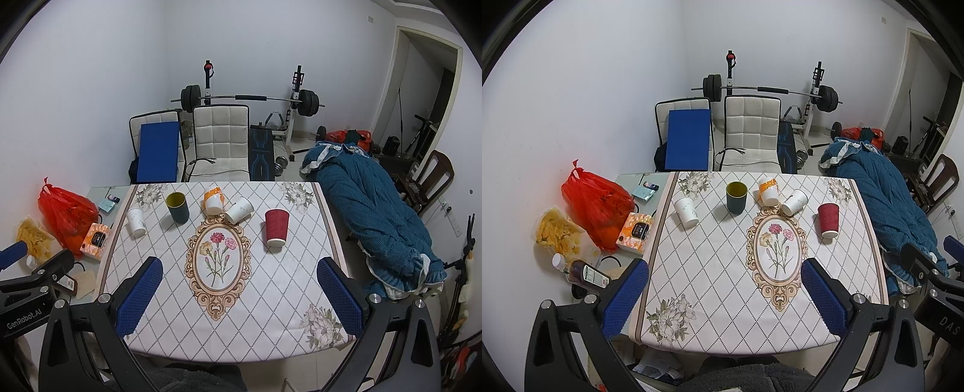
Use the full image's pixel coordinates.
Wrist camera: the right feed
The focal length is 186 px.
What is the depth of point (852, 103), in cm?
182.6
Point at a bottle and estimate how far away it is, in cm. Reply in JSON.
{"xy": [585, 273], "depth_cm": 38.4}
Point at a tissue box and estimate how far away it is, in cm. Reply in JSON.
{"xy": [635, 231], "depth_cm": 57.1}
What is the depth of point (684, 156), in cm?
117.5
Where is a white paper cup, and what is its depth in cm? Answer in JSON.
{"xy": [686, 212], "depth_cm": 61.0}
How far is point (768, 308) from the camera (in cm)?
46.6
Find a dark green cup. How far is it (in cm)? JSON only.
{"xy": [736, 197], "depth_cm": 58.5}
